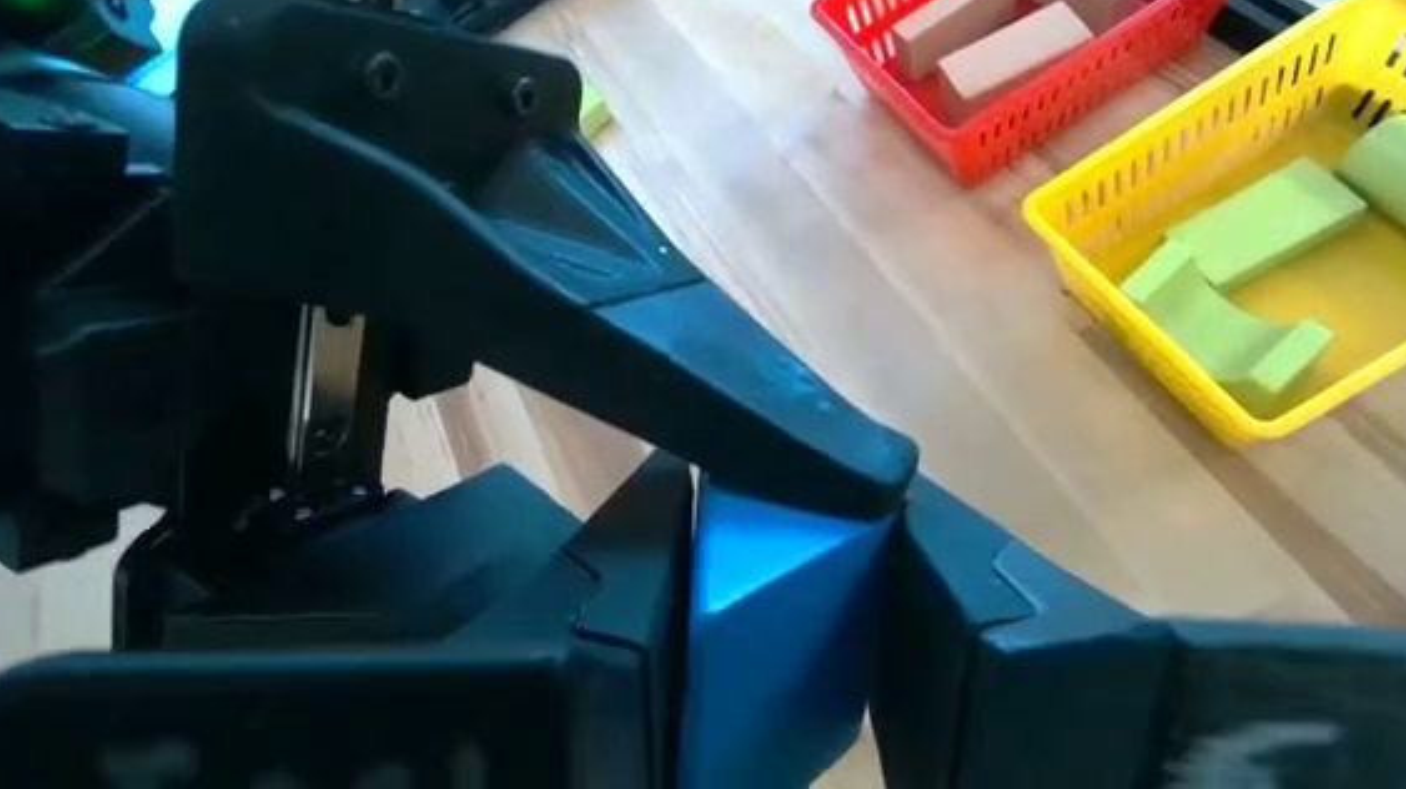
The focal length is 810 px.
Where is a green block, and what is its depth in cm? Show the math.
Position in the image: (1299, 205)
Edges: (1197, 260), (1343, 183)
Apparent size = √((1343 - 1197)² + (260 - 183)²) = 165 px
Real size ≈ 5.8 cm
Distance = focal length · real size / apparent size = 810 · 5.8 / 165 = 28.5 cm
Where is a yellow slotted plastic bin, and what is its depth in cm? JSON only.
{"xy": [1364, 63], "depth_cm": 29.9}
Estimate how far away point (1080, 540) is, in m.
0.29
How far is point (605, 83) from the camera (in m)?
0.48
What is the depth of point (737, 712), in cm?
7.4
